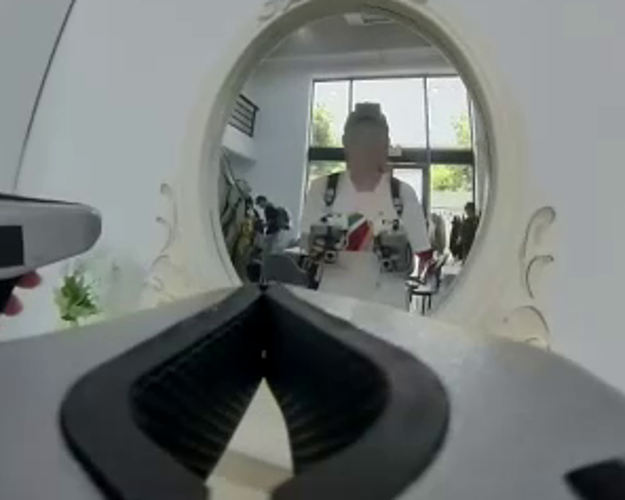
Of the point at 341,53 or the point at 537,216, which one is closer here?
the point at 537,216

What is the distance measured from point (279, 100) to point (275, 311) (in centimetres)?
50.1

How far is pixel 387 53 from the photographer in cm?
46.8

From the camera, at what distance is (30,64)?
645 millimetres

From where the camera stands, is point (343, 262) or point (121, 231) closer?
point (343, 262)

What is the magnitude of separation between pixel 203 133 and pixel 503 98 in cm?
48.3

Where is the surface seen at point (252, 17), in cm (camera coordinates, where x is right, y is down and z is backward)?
(-10.5, -42.3, -47.3)

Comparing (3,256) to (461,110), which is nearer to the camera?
(3,256)

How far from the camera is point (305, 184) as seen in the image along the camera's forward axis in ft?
1.70

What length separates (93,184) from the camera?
0.62 meters

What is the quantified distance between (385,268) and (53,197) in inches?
31.60

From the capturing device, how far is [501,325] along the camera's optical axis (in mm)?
420

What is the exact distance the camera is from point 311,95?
19.97 inches

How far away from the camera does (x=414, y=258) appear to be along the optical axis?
0.48m

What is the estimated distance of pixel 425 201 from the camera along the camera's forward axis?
470mm

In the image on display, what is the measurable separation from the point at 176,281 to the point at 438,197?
446 mm

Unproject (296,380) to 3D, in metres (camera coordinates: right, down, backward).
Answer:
(-0.004, 0.042, -0.106)
